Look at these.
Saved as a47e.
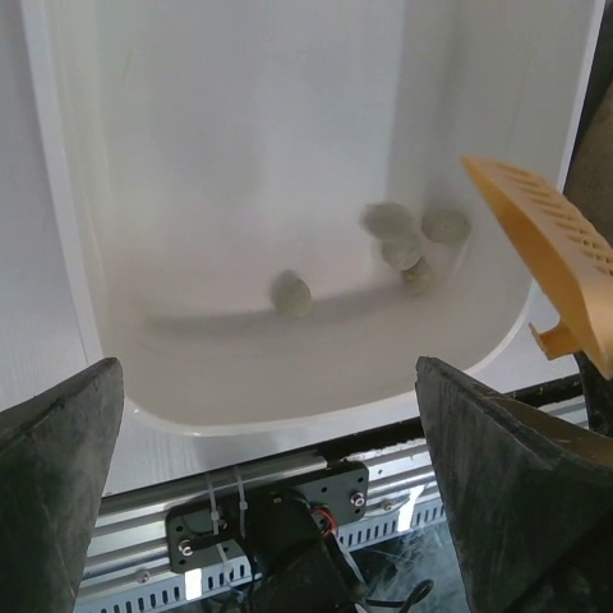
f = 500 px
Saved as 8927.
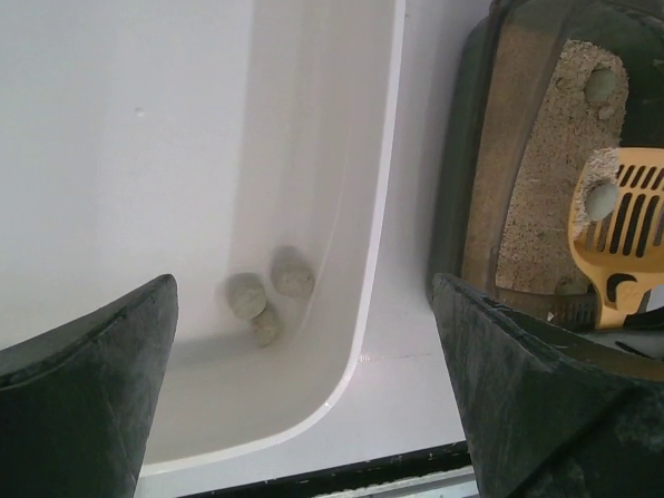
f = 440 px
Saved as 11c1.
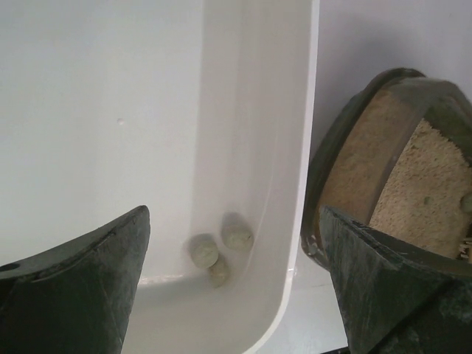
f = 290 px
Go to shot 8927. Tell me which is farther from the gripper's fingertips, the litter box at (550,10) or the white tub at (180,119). The litter box.
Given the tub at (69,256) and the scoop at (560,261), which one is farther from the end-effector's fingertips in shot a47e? The tub.
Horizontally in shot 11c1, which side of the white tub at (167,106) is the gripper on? Right.
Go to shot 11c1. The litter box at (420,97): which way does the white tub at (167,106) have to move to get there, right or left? Right.
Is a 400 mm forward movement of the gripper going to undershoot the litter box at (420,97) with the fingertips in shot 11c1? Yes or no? No.
